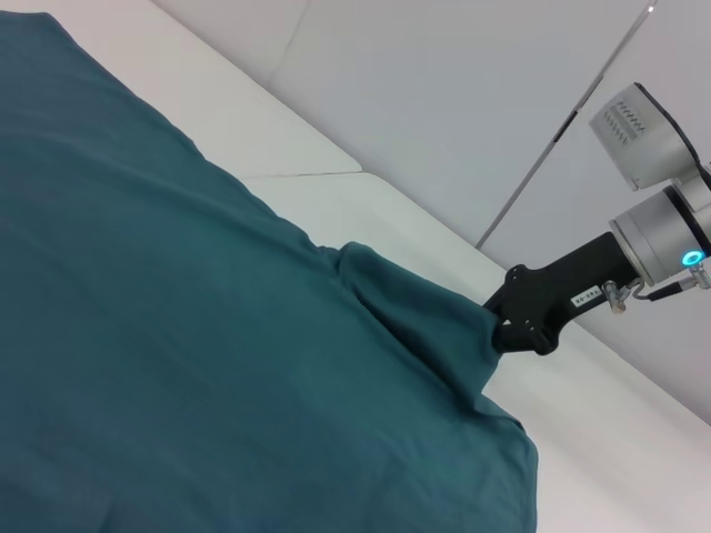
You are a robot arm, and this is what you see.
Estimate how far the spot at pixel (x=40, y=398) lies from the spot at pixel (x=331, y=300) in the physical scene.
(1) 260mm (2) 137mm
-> 1
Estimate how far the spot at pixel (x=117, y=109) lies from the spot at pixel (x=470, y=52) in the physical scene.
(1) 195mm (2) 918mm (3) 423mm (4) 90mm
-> 3
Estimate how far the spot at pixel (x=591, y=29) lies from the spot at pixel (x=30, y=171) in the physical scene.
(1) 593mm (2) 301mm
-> 1
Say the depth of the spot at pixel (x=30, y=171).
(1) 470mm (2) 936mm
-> 1
